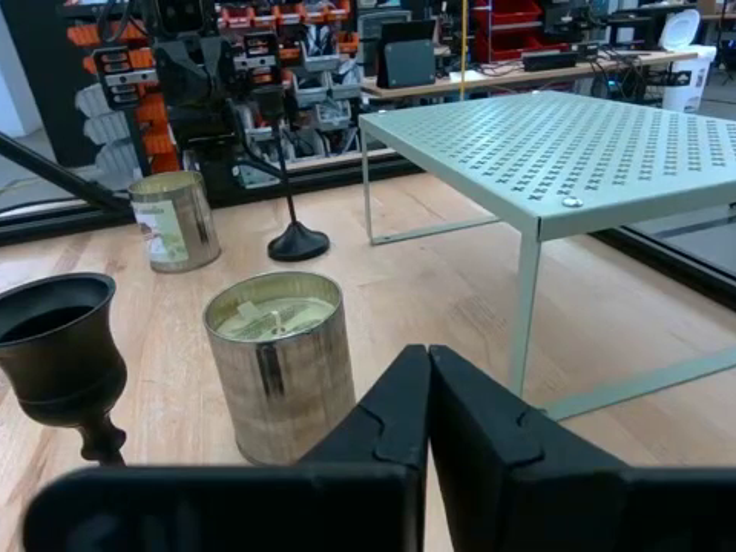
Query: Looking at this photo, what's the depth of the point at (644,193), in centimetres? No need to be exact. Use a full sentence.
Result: Looking through the camera, the point at (644,193) is about 23cm away.
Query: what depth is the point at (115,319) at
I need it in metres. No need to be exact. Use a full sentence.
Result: The point at (115,319) sits 0.44m from the camera.
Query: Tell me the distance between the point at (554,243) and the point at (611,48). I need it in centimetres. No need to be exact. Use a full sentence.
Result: The point at (611,48) lies at a distance from the point at (554,243) of about 300cm.
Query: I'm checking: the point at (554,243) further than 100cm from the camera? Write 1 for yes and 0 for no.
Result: 0
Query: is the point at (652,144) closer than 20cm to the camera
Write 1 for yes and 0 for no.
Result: 0
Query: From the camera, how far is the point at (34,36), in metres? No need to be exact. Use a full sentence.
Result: The camera sees the point at (34,36) at a depth of 3.16m.
